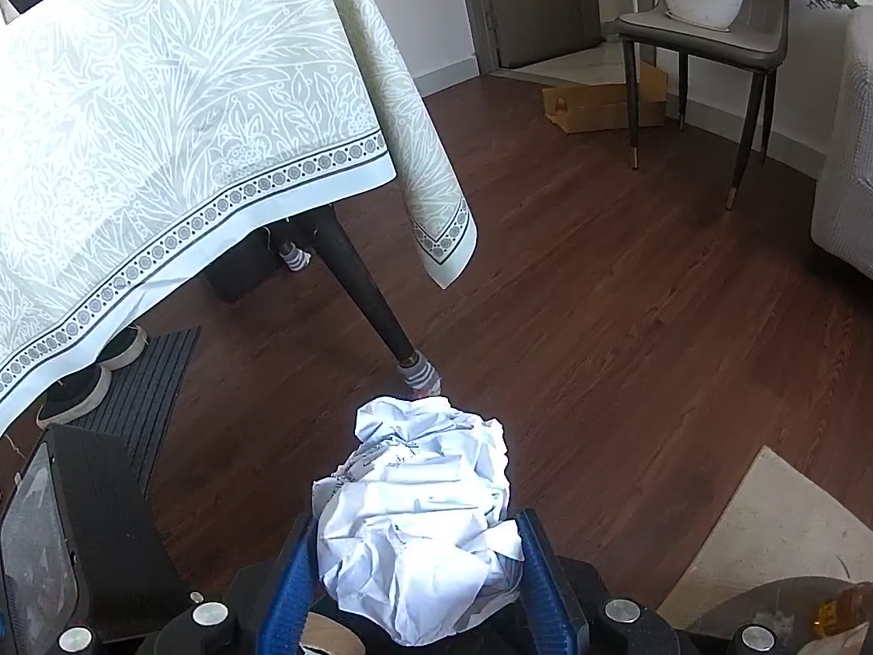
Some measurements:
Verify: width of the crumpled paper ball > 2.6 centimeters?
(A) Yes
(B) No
A
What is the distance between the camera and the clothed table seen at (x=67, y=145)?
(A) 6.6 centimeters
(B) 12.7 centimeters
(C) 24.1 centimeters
C
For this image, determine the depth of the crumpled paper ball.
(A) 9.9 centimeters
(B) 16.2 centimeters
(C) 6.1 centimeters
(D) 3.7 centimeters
A
